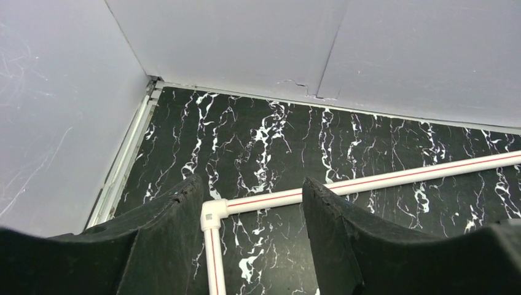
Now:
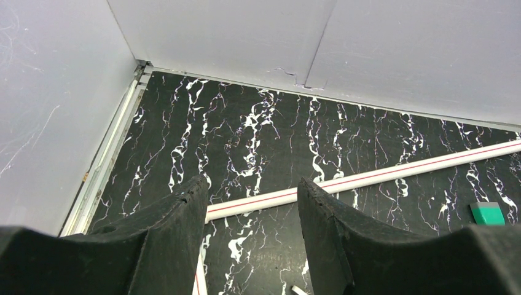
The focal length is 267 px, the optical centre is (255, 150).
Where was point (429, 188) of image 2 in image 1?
[452, 203]
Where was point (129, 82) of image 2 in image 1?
[142, 97]
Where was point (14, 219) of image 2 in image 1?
hidden
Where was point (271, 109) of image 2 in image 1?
[282, 122]
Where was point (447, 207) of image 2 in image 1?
[474, 224]
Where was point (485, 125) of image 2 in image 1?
[516, 132]
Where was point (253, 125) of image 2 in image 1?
[263, 138]
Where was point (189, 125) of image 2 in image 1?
[199, 141]
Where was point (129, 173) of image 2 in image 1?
[141, 191]
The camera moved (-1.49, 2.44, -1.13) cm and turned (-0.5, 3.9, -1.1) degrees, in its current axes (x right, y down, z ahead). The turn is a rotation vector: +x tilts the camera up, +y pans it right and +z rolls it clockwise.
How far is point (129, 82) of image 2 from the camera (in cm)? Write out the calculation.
In image 1: (142, 97)
Lens distortion: small
Without the rotation = (142, 97) rotated by (0.5, -3.9, 1.1) degrees = (121, 90)
Disparity in x = 121 - 129 = -8 px, too small to triangulate
Estimated depth ≈ 62.1 cm
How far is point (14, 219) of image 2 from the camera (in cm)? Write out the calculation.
In image 1: hidden, so can't triangulate
Estimated depth ≈ 38.4 cm
